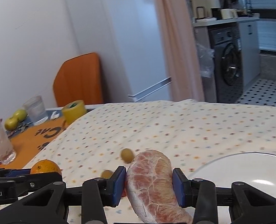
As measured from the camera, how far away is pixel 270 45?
6.653 feet

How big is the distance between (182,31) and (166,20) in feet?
0.43

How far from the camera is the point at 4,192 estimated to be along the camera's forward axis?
0.389 ft

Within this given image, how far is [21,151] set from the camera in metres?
0.52

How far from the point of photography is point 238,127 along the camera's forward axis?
0.35 metres

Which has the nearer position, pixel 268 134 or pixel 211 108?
pixel 268 134

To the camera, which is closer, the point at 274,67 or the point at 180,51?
the point at 180,51

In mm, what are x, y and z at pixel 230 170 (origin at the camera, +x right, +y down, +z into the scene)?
(126, 78, 227)

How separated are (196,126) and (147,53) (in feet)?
2.64

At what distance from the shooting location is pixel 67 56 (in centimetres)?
132.0

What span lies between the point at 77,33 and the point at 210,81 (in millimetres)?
1142

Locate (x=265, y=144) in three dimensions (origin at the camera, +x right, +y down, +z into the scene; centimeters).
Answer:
(22.7, 5.5, 27.8)

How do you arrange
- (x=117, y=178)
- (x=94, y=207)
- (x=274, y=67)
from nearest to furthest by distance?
(x=94, y=207)
(x=117, y=178)
(x=274, y=67)

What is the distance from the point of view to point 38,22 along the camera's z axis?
3.696ft

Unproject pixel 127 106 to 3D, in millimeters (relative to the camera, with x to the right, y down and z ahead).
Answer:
(-34, -19, 595)

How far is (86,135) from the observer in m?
0.48

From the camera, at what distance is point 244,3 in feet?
6.48

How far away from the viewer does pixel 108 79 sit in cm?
118.4

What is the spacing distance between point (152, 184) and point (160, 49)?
113.4cm

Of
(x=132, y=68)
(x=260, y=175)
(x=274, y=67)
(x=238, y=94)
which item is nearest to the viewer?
(x=260, y=175)

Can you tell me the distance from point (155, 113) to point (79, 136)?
0.21m

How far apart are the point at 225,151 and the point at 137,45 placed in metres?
0.88
